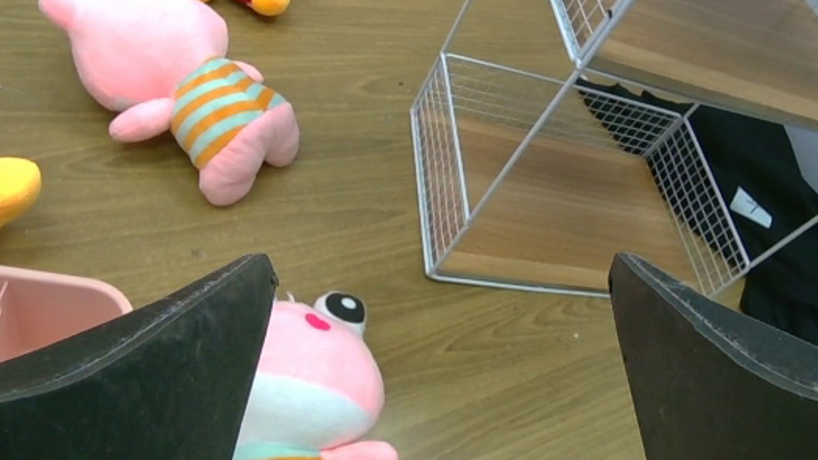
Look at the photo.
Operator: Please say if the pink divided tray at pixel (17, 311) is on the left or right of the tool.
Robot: left
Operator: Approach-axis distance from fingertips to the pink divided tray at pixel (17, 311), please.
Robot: 0.078 m
